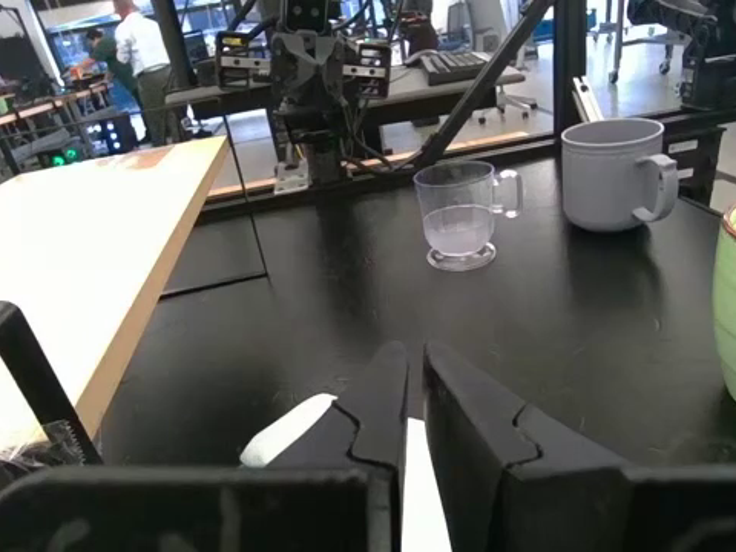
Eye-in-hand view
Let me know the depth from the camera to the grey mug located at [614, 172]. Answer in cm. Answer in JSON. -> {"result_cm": 43.5}
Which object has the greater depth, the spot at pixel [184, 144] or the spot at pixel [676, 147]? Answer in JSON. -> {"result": "spot at pixel [676, 147]"}
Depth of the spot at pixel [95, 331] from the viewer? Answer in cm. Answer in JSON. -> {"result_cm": 16.3}
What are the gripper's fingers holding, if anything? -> a white object, apparently
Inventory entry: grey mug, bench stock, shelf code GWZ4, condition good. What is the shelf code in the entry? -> GWZ4
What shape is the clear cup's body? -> roughly cylindrical
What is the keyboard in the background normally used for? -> typing on a computer
